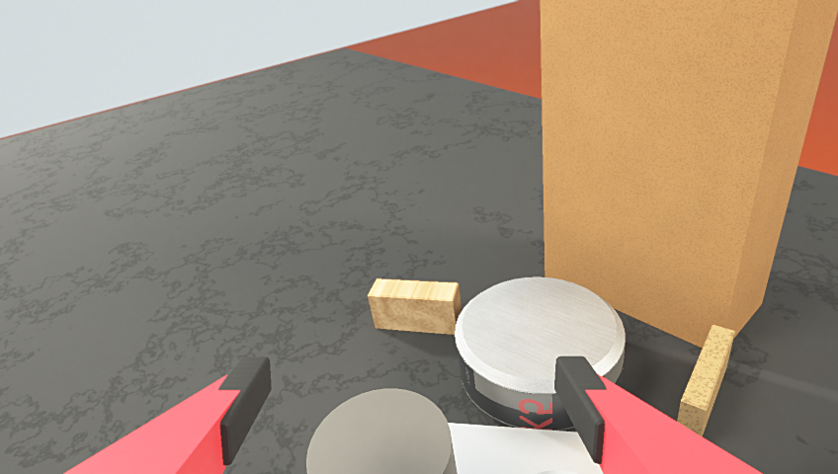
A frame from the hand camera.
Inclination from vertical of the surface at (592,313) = 90°
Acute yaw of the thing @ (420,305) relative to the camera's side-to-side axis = 15°
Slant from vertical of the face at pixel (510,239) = 90°
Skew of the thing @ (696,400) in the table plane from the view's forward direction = 42°
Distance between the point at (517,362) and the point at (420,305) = 83 millimeters
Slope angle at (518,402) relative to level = 90°
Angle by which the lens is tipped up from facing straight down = 59°
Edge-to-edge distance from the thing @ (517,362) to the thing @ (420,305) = 12 millimeters
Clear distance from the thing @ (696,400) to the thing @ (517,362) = 29 millimeters
